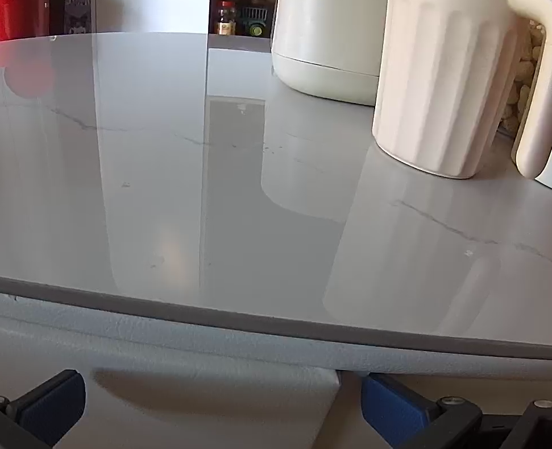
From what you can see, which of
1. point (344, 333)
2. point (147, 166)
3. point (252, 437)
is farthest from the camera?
point (147, 166)

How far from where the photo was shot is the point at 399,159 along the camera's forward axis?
0.239 meters

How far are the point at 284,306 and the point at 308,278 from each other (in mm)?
17

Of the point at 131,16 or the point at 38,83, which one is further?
the point at 131,16

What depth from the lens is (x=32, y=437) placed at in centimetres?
6.2

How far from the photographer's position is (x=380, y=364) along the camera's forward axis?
131mm

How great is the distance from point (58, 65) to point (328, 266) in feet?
1.278

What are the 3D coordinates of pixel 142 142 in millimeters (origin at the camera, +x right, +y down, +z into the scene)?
(-71, -46, 220)

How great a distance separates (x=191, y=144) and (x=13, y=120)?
13.5 centimetres

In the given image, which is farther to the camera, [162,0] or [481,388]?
[162,0]

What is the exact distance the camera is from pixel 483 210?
207mm

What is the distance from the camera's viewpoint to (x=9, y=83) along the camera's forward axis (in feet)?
1.076

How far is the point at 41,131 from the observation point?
22.7 cm

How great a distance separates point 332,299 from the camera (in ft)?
0.438

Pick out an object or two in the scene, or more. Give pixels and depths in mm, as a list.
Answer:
- cream Coffee Day mug (443, 58): 193 mm
- cream container (323, 36): 295 mm
- marble tabletop (160, 206): 166 mm

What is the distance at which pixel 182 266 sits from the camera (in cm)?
13.7

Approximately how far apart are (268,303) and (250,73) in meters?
0.302

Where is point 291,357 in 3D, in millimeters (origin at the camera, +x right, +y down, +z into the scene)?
(6, 42, 130)
